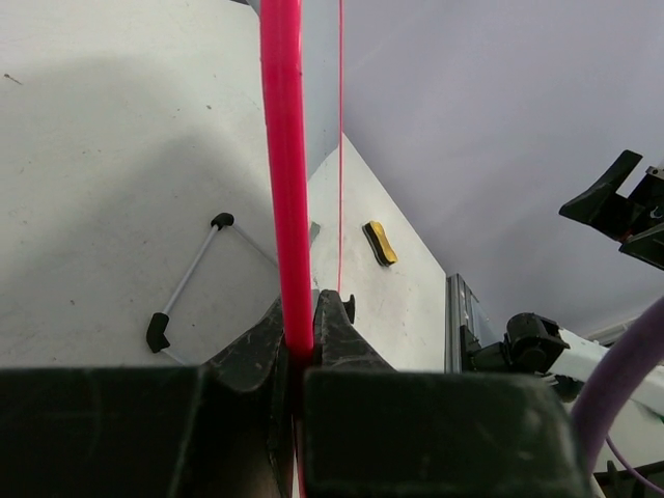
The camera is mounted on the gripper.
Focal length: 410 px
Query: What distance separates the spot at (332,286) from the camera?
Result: 18.5 in
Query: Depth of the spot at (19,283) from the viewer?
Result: 8.3 in
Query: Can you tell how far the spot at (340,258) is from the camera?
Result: 20.5 in
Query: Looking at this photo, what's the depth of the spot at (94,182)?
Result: 11.0 in
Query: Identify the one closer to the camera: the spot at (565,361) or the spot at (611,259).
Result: the spot at (565,361)
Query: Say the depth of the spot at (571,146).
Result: 30.2 in
